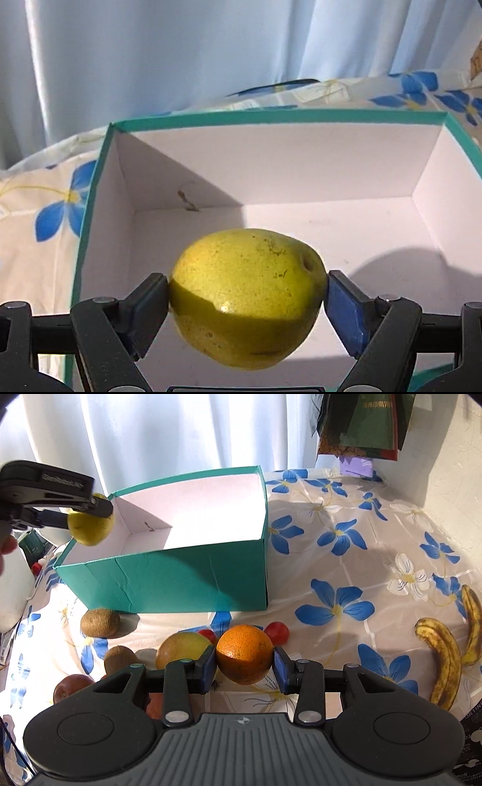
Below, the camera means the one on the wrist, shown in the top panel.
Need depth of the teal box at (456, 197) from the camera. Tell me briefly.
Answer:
It's roughly 0.306 metres from the lens.
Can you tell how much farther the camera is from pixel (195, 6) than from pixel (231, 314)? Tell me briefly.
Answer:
It's 0.284 metres deeper.
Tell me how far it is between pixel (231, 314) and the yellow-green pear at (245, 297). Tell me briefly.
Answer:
Straight line: 0.007 metres.
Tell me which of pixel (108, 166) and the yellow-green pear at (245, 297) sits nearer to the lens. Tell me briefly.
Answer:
Should be the yellow-green pear at (245, 297).
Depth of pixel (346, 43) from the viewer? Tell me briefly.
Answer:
Its depth is about 0.504 metres.
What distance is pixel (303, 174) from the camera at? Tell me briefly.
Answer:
Close to 0.347 metres.
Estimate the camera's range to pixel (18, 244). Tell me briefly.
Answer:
About 0.336 metres from the camera.
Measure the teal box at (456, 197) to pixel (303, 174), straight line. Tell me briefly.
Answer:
0.136 metres or so.
